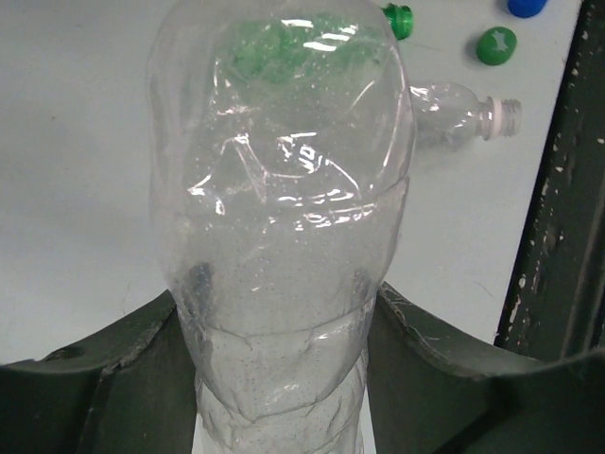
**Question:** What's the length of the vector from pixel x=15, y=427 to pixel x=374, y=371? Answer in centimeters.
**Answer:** 9.2 centimeters

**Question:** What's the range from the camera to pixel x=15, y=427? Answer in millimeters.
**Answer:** 46 millimeters

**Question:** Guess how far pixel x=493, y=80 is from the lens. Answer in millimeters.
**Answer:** 346 millimeters

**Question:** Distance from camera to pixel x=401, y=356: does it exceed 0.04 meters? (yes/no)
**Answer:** yes

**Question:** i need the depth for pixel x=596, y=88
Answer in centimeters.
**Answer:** 33.0 centimeters

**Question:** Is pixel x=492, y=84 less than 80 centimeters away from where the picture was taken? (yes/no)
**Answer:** yes

